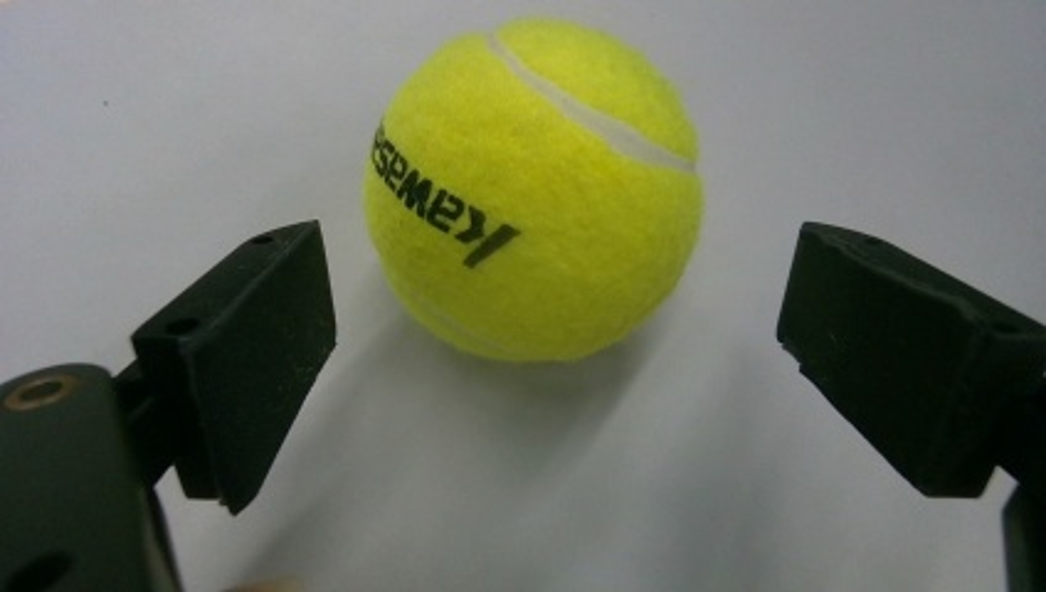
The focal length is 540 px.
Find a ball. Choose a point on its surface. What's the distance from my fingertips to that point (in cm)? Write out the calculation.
Where the fingertips would meet: at (546, 272), depth ~ 10.8 cm
Ball: at (534, 186), depth ~ 7.9 cm
Forward = object depth - fingertip depth = 7.9 - 10.8 = -2.9 cm
Right of the fingertips ~ -0.3 cm
Down from the fingertips ~ -1.2 cm
Total distance = sqrt(forward**2 + right**2 + down**2) = sqrt((-2.9)**2 + (-0.3)**2 + (-1.2)**2) = 3.2 cm
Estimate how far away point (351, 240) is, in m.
0.135
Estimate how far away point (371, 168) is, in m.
0.095
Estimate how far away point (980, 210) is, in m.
0.181
